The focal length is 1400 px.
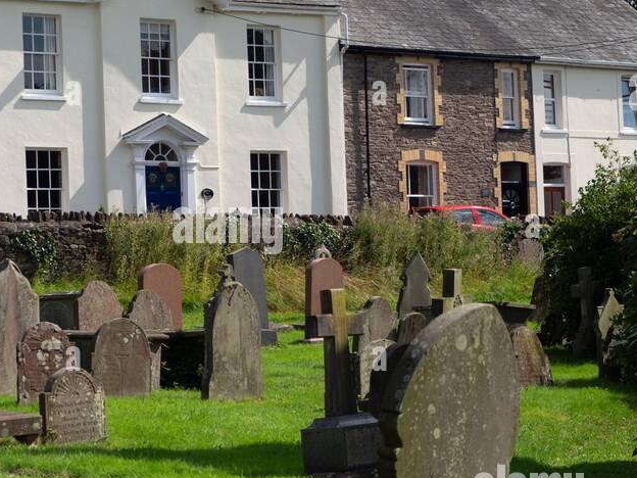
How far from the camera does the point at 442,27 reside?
41.3 m

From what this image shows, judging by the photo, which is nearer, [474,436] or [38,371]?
[474,436]

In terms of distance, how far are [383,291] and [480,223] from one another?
769 cm

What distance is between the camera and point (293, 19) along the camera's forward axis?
37256 mm

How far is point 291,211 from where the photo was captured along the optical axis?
121 feet

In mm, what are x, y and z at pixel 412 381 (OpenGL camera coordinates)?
(442, -669, -6621)

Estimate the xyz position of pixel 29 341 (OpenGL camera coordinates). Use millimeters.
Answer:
(-3044, -1079, -14600)

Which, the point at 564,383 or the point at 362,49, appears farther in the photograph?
the point at 362,49

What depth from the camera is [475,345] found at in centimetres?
696

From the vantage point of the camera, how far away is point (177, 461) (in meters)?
11.5

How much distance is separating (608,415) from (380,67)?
24.0 meters

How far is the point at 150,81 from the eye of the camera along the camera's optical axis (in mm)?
35101

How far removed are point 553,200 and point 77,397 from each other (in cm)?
3273

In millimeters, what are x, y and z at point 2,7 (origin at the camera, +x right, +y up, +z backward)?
(-7420, 5438, -32737)

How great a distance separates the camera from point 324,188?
37.6 metres

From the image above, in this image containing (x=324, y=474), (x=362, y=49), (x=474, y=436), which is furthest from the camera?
(x=362, y=49)

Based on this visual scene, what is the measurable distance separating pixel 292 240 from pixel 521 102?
13557mm

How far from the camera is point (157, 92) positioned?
35230mm

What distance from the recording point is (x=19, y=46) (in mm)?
32958

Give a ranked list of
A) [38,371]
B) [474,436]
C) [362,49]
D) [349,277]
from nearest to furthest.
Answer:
[474,436]
[38,371]
[349,277]
[362,49]

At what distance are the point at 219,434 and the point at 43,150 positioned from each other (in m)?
21.7

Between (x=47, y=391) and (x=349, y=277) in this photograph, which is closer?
(x=47, y=391)

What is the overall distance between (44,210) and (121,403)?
1528 cm
